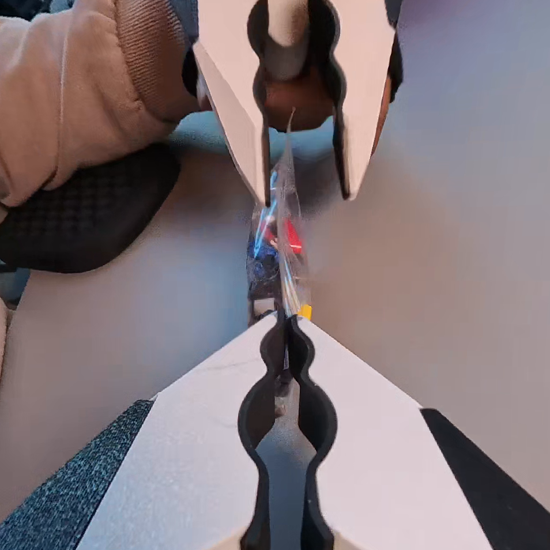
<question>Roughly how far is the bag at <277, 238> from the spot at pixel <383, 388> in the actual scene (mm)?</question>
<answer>86mm.</answer>
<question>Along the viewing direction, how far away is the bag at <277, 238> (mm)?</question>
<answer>171mm.</answer>
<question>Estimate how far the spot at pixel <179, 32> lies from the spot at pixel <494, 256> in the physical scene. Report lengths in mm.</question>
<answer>229mm.</answer>
